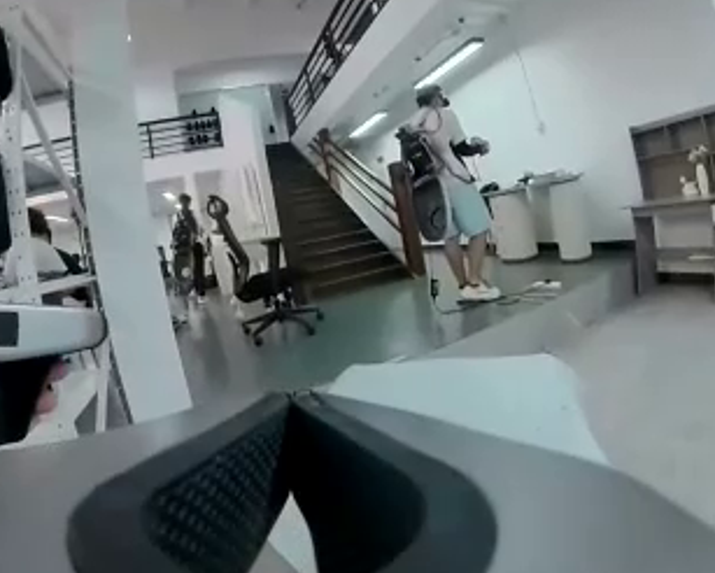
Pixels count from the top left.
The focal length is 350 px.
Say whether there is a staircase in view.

Yes, there is a staircase in the background.

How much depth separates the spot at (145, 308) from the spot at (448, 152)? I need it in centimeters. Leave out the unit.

120

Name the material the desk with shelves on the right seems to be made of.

Wood or wood-look board

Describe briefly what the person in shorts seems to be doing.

Operating or testing wearable equipment

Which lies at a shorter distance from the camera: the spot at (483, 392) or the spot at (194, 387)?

spot at (483, 392)

